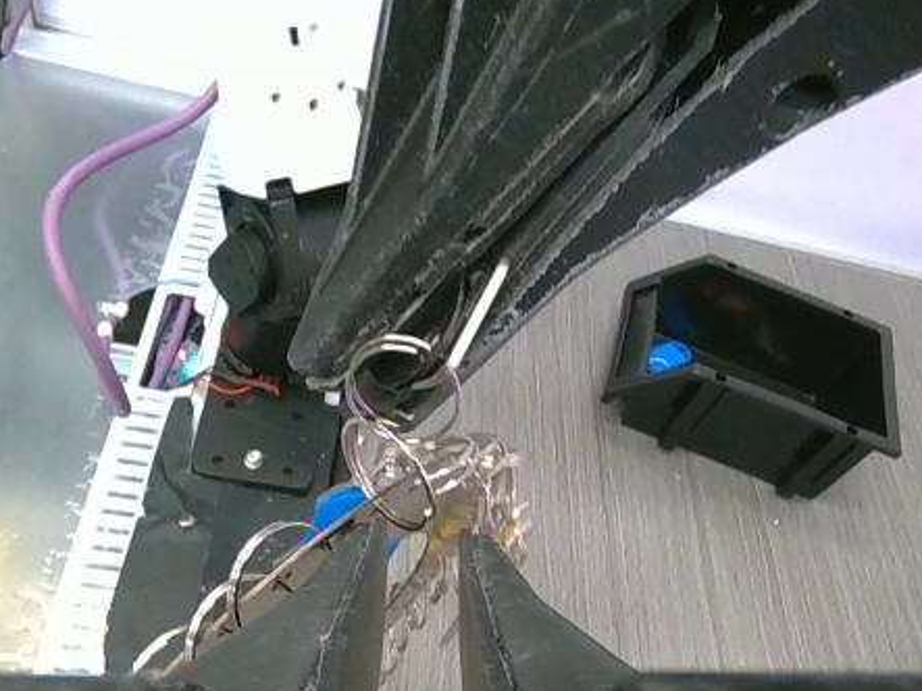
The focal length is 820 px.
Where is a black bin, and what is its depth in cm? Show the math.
Pixel: (683, 379)
Endpoints: (620, 325), (897, 434)
Span in pixels = sqrt((897 - 620)^2 + (434 - 325)^2) = 298 px
Physical span ≈ 18.8 cm
Distance from the camera = focal length * physical span / span in pixels = 820 * 18.8 / 298 = 51.7 cm
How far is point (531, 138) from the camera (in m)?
0.109
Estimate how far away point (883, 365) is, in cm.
54.3
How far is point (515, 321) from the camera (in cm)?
12.6
